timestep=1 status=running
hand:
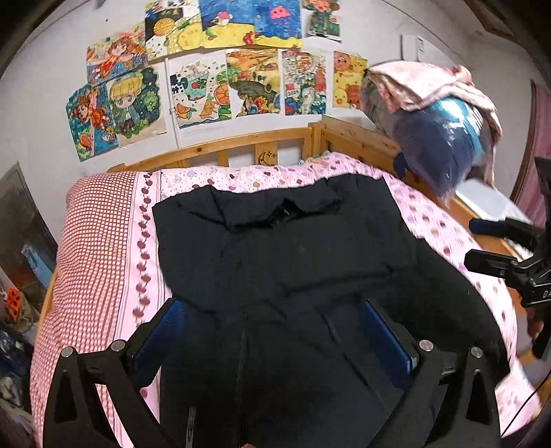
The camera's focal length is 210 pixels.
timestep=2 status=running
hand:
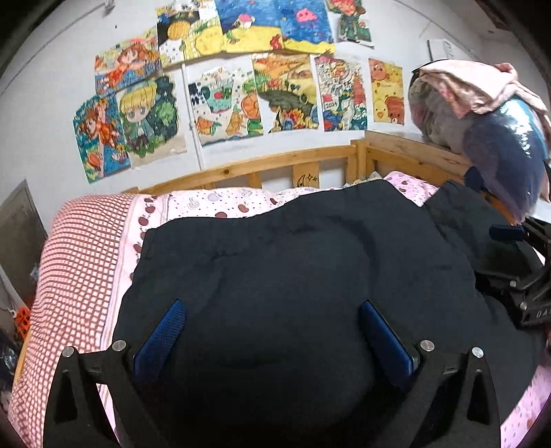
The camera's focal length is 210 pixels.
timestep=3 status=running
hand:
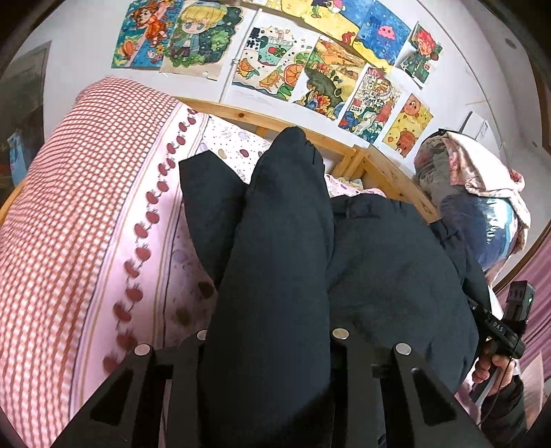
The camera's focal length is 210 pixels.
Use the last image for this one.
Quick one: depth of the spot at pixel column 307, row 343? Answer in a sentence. Looking through the camera, the spot at pixel column 307, row 343 is about 7.2cm away.
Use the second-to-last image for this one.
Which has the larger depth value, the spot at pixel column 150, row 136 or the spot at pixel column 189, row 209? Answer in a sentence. Of the spot at pixel column 150, row 136 and the spot at pixel column 189, row 209, the camera is farther from the spot at pixel column 150, row 136.
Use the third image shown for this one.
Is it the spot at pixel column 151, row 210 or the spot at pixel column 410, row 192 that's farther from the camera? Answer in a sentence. Between the spot at pixel column 151, row 210 and the spot at pixel column 410, row 192, the greater distance from the camera belongs to the spot at pixel column 410, row 192.
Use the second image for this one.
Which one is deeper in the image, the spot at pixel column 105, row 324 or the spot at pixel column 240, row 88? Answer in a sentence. Between the spot at pixel column 240, row 88 and the spot at pixel column 105, row 324, the object deeper in the scene is the spot at pixel column 240, row 88.
